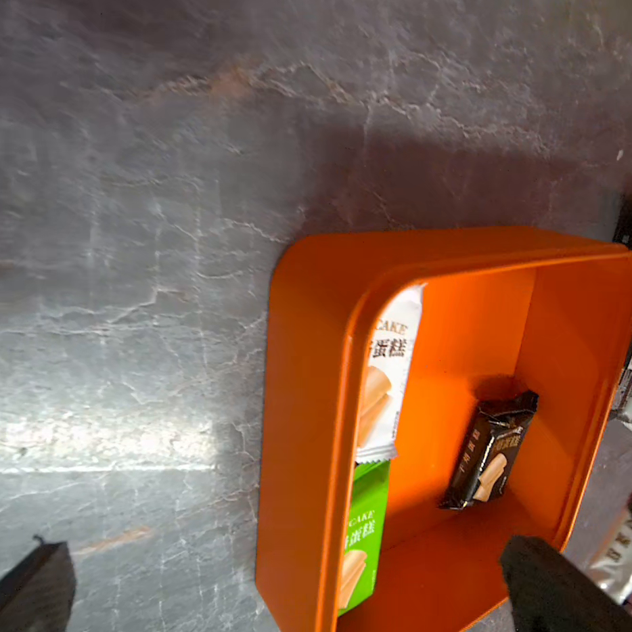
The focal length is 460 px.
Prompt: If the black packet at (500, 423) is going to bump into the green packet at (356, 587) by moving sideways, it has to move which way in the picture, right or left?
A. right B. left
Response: B.

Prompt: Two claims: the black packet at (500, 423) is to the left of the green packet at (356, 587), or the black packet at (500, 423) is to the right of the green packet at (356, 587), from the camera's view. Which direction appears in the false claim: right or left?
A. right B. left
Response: B.

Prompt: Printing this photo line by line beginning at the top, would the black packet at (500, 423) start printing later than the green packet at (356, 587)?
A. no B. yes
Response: A.

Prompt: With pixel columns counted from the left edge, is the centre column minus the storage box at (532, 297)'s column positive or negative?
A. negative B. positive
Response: A.

